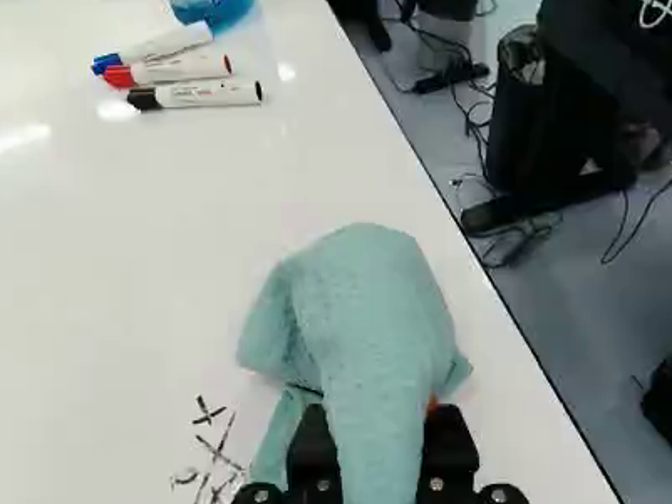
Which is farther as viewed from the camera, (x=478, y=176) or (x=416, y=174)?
(x=478, y=176)

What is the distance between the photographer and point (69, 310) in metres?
0.272

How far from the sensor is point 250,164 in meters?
0.345

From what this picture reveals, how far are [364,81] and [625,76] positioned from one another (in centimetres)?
45.5

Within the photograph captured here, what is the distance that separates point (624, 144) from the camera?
4.112 feet

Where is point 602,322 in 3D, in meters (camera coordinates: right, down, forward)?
(0.731, 0.188, 1.014)

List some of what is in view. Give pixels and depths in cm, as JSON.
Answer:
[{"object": "white table", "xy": [42, 327], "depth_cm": 26.6}, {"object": "green towel", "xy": [371, 310], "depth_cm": 14.3}]

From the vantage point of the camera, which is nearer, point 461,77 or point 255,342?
point 255,342

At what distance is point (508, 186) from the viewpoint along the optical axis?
4.259ft

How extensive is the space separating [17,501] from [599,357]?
114.5 cm

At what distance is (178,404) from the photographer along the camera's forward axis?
0.220m

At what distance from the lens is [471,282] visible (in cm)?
24.6

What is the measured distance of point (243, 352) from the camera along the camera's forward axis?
0.645ft

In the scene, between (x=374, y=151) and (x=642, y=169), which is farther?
(x=642, y=169)

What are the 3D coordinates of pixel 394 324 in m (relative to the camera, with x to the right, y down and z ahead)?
(0.021, 0.026, 0.141)

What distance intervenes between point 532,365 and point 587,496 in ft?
0.228

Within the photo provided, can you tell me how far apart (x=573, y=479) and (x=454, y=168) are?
1398mm

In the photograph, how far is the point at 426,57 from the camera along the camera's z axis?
1.810m
